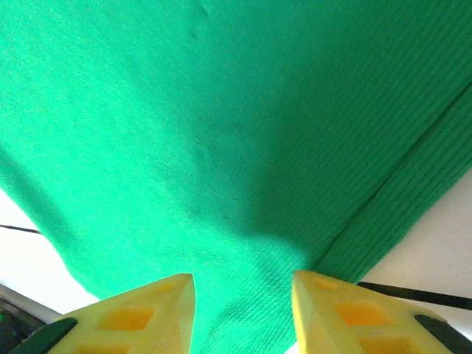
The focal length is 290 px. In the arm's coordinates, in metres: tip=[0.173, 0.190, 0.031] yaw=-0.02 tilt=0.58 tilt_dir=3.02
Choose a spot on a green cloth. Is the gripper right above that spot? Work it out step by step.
Green cloth: pixel (241, 143)
Where the gripper would land: (268, 257)
Gap right in the picture ≈ -0.011 m
Gap up in the picture ≈ 0.042 m
Picture right, in the arm's axes = (cos(yaw), sin(yaw)) = (cos(-0.02), sin(-0.02)) = (1.000, -0.020)
Picture up, in the arm's axes = (-sin(yaw), cos(yaw)) = (0.020, 1.000)
Move = gap right × picture right + gap up × picture up = -0.011 × (1.000, -0.020) + 0.042 × (0.020, 1.000) = (-0.010, 0.042) m
Goal = tip + move = (0.173, 0.190) + (-0.010, 0.042) = (0.163, 0.232) m
Length of the move = √((-0.010)² + 0.042²) = 0.043 m
Lined up (within 0.02 m)? 0.043 ≥ 0.02, so no
